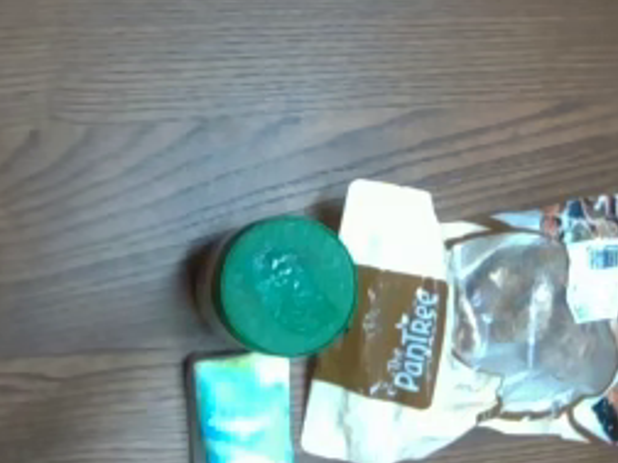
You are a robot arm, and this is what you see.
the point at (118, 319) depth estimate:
43.2 cm
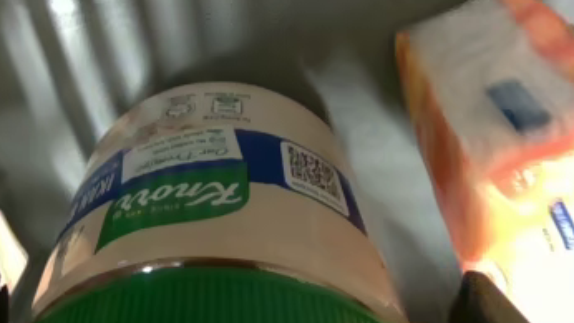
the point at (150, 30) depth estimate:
11.8 cm
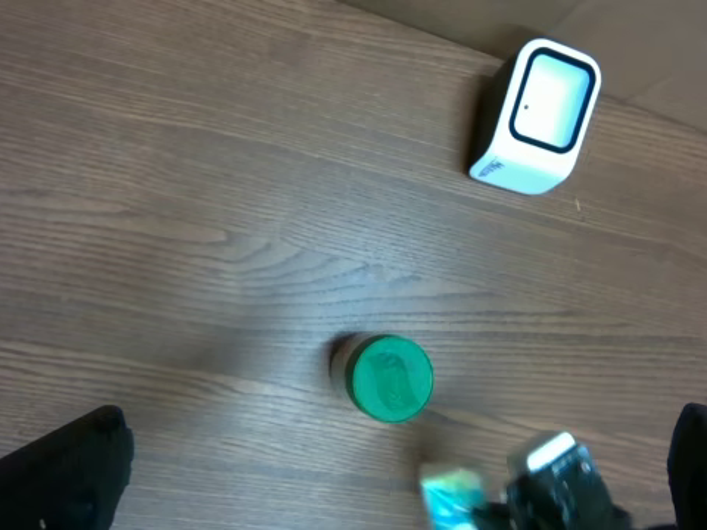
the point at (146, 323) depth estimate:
40.9 cm
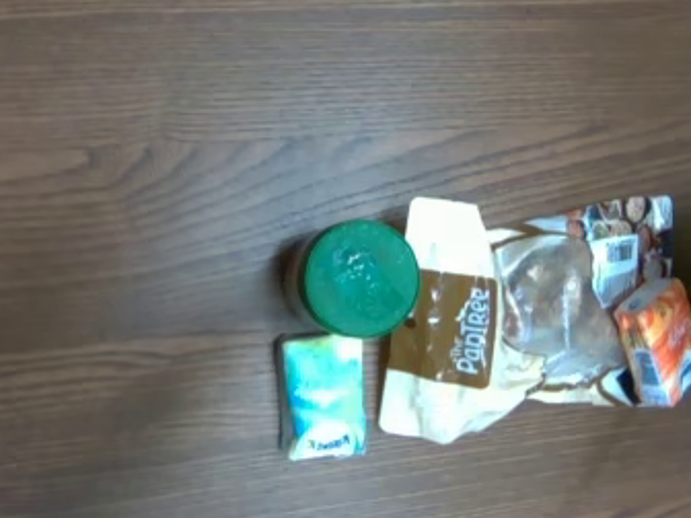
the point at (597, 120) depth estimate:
50.3 cm
